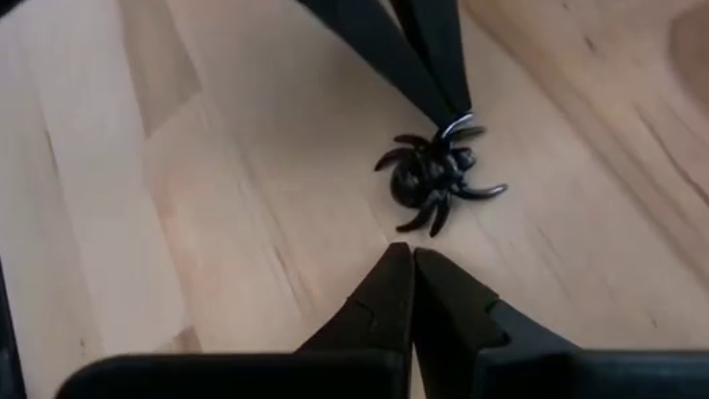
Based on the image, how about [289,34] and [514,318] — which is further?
[289,34]

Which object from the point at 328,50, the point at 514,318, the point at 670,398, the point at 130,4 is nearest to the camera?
the point at 670,398

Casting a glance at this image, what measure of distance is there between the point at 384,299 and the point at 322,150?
6.2cm

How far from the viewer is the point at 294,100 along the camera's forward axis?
13.1 cm

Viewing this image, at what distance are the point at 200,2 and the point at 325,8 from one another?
3.45 inches

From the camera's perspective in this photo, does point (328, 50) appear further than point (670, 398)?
Yes

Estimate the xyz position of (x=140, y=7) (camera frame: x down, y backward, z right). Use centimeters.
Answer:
(-7.4, -16.9, -8.3)

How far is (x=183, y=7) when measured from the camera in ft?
0.52

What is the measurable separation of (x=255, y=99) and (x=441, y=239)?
2.91 inches

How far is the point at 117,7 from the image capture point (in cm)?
17.5

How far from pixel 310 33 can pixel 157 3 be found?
7.4cm

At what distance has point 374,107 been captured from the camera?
0.12 meters

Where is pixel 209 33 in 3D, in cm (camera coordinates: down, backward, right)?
(-5.8, -15.0, -5.0)

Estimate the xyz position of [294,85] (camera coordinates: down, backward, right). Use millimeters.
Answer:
(-35, -132, -18)

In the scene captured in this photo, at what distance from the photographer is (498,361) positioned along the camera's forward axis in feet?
0.17

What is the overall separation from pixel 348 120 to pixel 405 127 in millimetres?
17

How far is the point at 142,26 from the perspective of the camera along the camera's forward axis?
0.17 m

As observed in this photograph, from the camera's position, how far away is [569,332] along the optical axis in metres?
0.09

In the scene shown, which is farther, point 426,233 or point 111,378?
point 426,233

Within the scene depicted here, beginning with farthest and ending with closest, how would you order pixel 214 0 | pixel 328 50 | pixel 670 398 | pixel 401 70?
1. pixel 214 0
2. pixel 328 50
3. pixel 401 70
4. pixel 670 398

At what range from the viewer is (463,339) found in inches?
2.45

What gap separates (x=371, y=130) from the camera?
11.9 centimetres

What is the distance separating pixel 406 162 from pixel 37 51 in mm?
186
